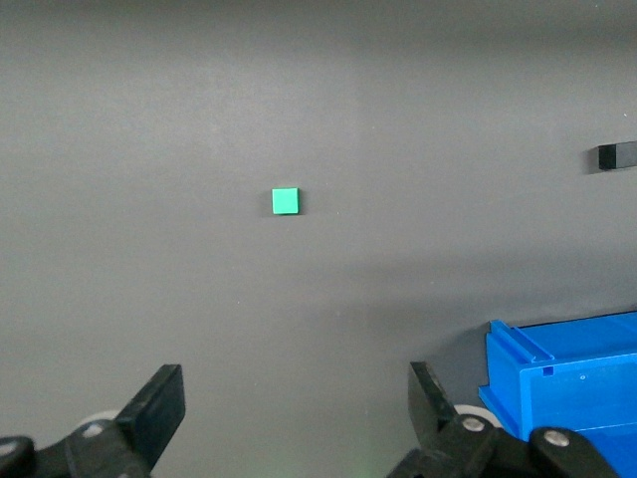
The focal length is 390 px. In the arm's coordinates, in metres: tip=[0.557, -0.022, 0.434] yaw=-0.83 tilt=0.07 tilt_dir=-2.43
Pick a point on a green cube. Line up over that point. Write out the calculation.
Green cube: pixel (284, 198)
Where the gripper would land: (315, 240)
Offset right in the image ≈ -0.043 m
Offset up in the image ≈ 0.065 m
Image right, in the arm's axes = (cos(yaw), sin(yaw)) = (cos(-0.83), sin(-0.83)) = (0.675, -0.738)
Image up, in the arm's axes = (-sin(yaw), cos(yaw)) = (0.738, 0.675)
Move = offset right × image right + offset up × image up = -0.043 × (0.675, -0.738) + 0.065 × (0.738, 0.675) = (0.019, 0.076) m
New position = tip + move = (0.557, -0.022) + (0.019, 0.076) = (0.576, 0.054) m
Length of the move = √(0.019² + 0.076²) = 0.078 m
Lined up before moving (within 0.02 m)? 0.078 ≥ 0.02, so no
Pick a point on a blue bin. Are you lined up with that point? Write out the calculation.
Blue bin: pixel (544, 365)
Where the gripper would land: (315, 240)
Offset right in the image ≈ 0.286 m
Offset up in the image ≈ -0.144 m
Image right, in the arm's axes = (cos(yaw), sin(yaw)) = (cos(-0.83), sin(-0.83)) = (0.675, -0.738)
Image up, in the arm's axes = (-sin(yaw), cos(yaw)) = (0.738, 0.675)
Move = offset right × image right + offset up × image up = 0.286 × (0.675, -0.738) + (-0.144) × (0.738, 0.675) = (0.087, -0.308) m
New position = tip + move = (0.557, -0.022) + (0.087, -0.308) = (0.644, -0.330) m
Length of the move = √(0.087² + (-0.308)²) = 0.320 m
Lined up (within 0.02 m)? 0.320 ≥ 0.02, so no
